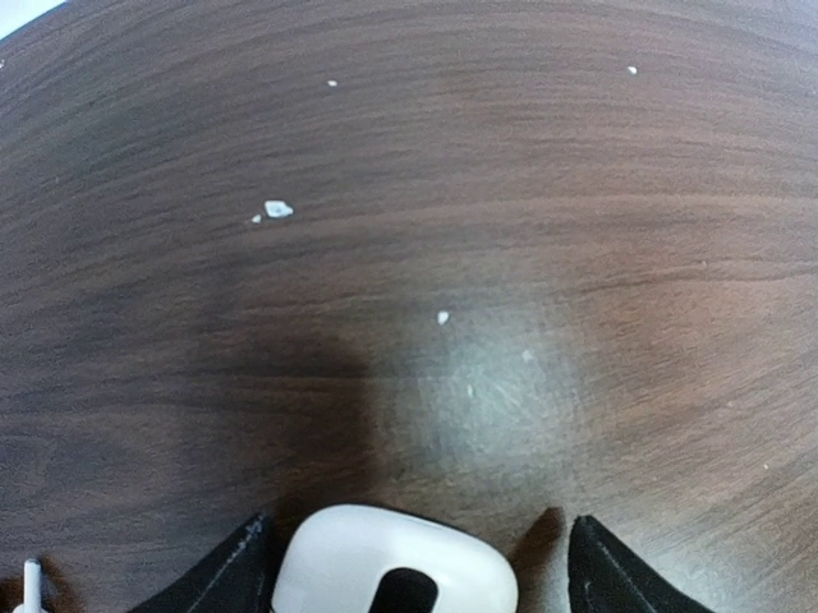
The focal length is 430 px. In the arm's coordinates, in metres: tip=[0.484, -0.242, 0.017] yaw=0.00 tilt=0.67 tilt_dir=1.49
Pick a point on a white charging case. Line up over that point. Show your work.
White charging case: at (345, 556)
Spot straight below the gripper: (424, 542)
Gap right in the picture ≈ -0.018 m
Gap up in the picture ≈ -0.002 m
Picture right, in the arm's axes = (cos(yaw), sin(yaw)) = (cos(0.00), sin(0.00)) = (1.000, 0.000)
Picture up, in the arm's axes = (-sin(yaw), cos(yaw)) = (0.000, 1.000)
Move = gap right · picture right + gap up · picture up = -0.018 · (1.000, 0.000) + (-0.002) · (0.000, 1.000) = (-0.018, -0.002) m
New position = tip + move = (0.484, -0.242) + (-0.018, -0.002) = (0.466, -0.244) m
Distance to move = √((-0.018)² + (-0.002)²) = 0.018 m
Lined up already (within 0.02 m)? 0.018 < 0.02, so yes
